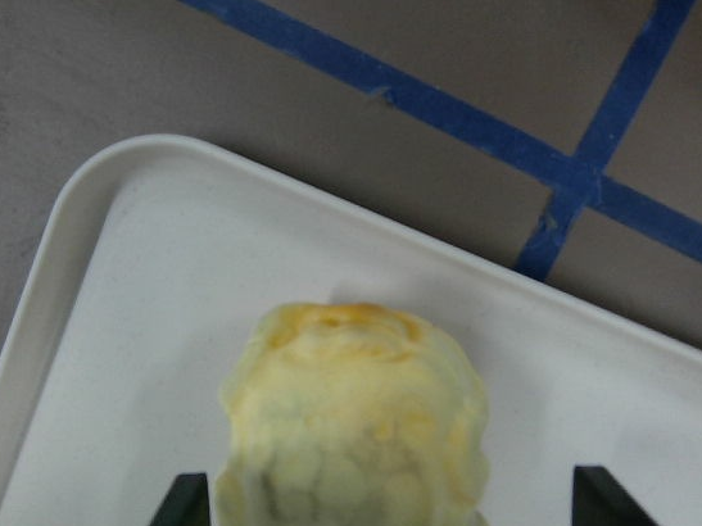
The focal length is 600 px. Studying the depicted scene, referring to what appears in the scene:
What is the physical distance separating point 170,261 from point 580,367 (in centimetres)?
12.4

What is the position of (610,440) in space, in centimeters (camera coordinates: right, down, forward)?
(7.6, 5.2, 17.5)

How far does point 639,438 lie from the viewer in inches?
6.87

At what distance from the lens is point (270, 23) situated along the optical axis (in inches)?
6.70

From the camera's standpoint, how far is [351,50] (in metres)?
0.170

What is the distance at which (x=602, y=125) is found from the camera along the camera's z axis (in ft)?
0.556

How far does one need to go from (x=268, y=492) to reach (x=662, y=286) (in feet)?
0.404

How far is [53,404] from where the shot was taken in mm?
181

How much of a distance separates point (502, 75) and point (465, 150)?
0.076 feet

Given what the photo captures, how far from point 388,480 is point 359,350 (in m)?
0.030

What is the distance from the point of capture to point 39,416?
18.2 centimetres

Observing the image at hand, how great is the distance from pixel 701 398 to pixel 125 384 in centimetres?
17.0

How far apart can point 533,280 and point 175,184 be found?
0.345ft

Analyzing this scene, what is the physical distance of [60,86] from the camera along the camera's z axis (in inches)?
6.85

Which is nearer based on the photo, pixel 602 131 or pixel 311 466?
pixel 311 466

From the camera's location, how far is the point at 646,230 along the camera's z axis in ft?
0.563

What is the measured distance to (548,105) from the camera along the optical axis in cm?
17.0

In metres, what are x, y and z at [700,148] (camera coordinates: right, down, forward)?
(0.098, -0.032, 0.169)

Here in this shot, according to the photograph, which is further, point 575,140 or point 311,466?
point 575,140

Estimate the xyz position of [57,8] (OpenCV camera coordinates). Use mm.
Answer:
(-85, -74, 172)

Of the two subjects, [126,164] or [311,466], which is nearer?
[311,466]
